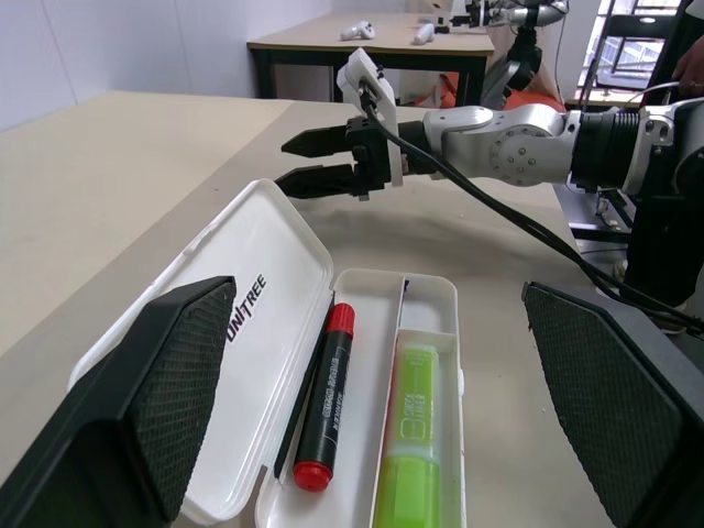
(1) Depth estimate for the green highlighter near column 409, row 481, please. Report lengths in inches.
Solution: about 7.4 inches
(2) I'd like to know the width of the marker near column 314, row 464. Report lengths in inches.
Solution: about 0.6 inches
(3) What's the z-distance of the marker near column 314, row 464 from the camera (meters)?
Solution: about 0.189 meters
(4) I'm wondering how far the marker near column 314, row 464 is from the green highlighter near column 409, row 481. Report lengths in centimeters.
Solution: about 4.2 centimeters
